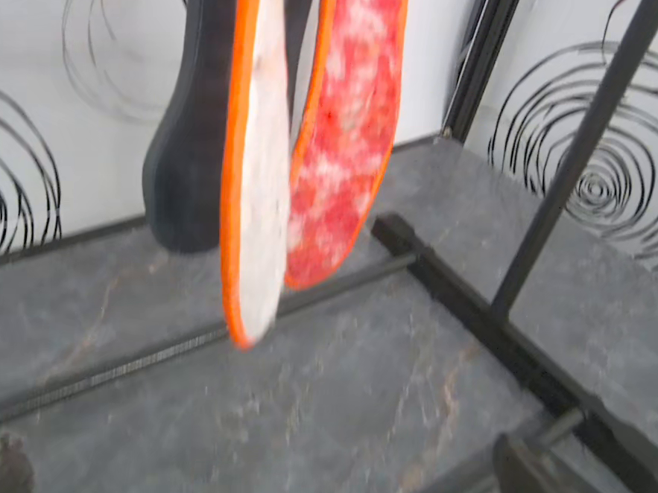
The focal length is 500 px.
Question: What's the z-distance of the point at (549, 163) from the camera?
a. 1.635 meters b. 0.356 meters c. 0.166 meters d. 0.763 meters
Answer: d. 0.763 meters

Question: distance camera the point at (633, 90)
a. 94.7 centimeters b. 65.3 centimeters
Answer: b. 65.3 centimeters

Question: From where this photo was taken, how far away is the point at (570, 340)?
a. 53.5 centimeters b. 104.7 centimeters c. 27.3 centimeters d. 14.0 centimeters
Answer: a. 53.5 centimeters

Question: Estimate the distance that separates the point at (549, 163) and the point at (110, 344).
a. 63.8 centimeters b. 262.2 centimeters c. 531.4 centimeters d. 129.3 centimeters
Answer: a. 63.8 centimeters

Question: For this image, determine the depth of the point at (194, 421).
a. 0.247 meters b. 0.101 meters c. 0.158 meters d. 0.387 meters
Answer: d. 0.387 meters

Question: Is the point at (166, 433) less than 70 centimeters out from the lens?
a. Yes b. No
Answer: a. Yes

